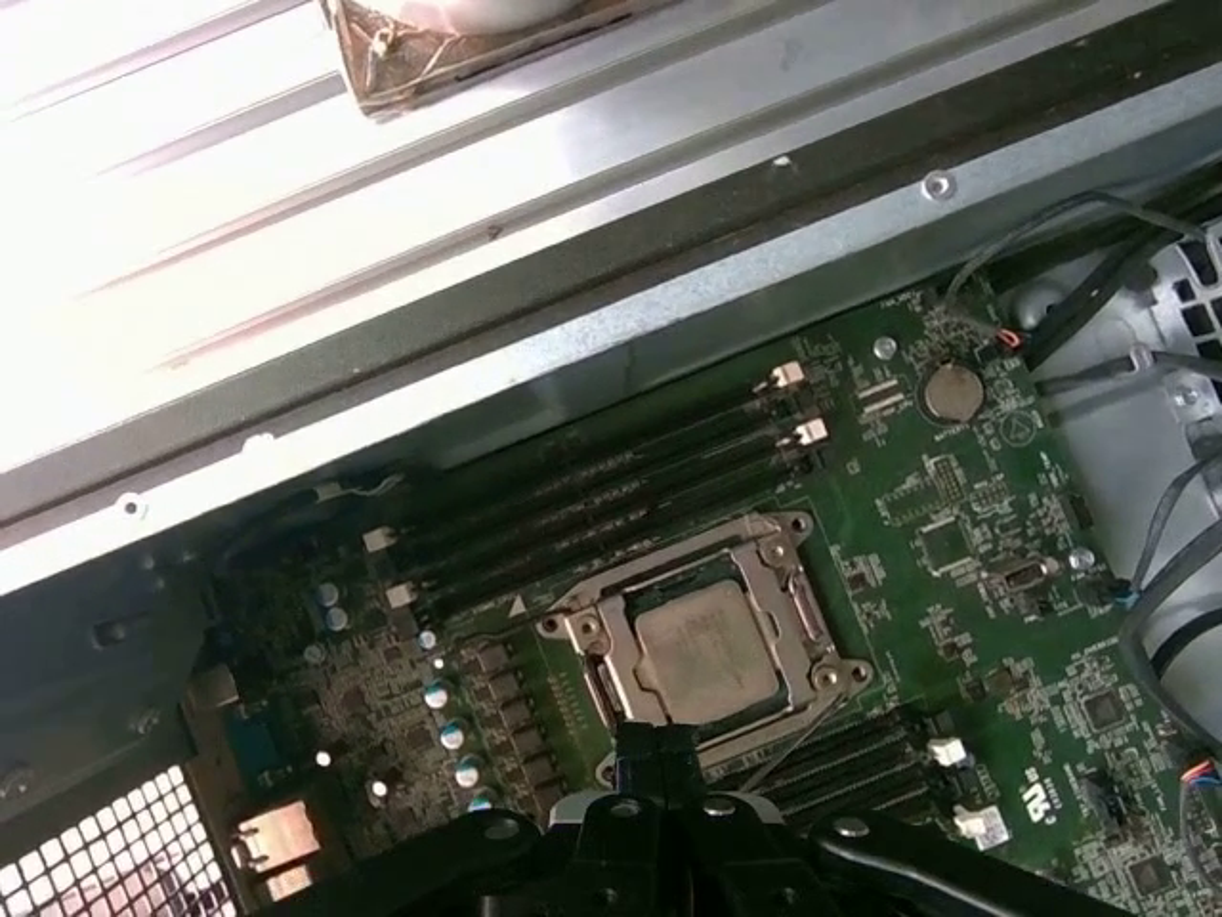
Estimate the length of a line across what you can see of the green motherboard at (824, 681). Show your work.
Real size ≈ 28.1 cm
Edges: (349, 847), (1112, 582)
Apparent size = √((1112 − 349)² + (847 − 582)²) = 808 px
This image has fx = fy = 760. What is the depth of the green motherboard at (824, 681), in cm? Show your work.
Depth = focal length × real size / apparent size = 760 × 28.1 / 808 = 26.4 cm
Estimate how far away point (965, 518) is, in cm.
26.5
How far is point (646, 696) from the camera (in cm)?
25.7
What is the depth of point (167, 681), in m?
0.208
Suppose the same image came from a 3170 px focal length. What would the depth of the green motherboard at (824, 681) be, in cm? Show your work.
Depth = focal length × real size / apparent size = 3170 × 28.1 / 808 = 110.2 cm
